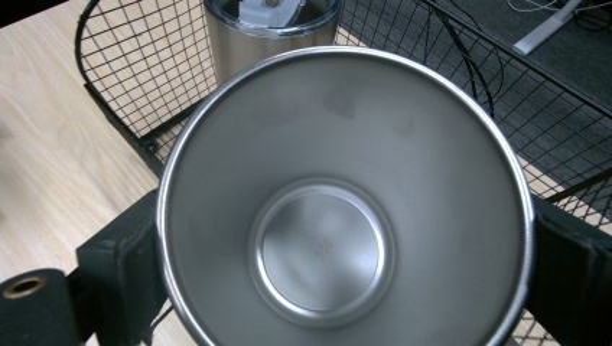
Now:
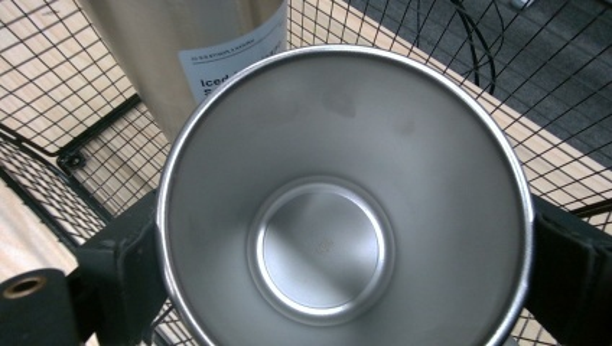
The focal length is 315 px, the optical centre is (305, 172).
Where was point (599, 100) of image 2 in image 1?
[589, 144]
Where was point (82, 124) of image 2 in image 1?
[159, 120]
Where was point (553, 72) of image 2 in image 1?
[548, 116]
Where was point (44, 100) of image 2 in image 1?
[129, 100]
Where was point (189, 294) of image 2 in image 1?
on the gripper
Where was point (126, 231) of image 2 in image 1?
on the gripper
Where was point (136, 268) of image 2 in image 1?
on the gripper
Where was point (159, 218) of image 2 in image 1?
on the gripper
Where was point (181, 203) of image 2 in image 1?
on the gripper
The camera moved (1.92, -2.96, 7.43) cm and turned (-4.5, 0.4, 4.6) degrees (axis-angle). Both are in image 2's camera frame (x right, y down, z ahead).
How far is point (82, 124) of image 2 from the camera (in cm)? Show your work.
Match in image 1: (159, 120)
Lens distortion: small
Without the rotation = (159, 120) rotated by (4.5, -0.4, -4.6) degrees = (149, 106)
Disparity in x = 149 - 82 = 67 px
Pixels from centre = 149 - 305 = -156 px
Depth = (focal length * move right - pixels from centre * move ahead) / disparity = (315 * 1.92 - (-156) * 7.43) / 67 = (604.8 - (-1159.08)) / 67 = 1763.88 / 67 = 26.3 cm
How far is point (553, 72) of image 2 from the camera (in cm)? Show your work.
Match in image 1: (548, 116)
Lens distortion: small
Without the rotation = (548, 116) rotated by (4.5, -0.4, -4.6) degrees = (543, 71)
Disparity in x = 543 - 553 = -10 px
Pixels from centre = 543 - 305 = 238 px
Depth = (focal length * move right - pixels from centre * move ahead) / disparity = (315 * 1.92 - 238 * 7.43) / (-10) = (604.8 - 1768.34) / (-10) = -1163.54 / (-10) = 116.4 cm
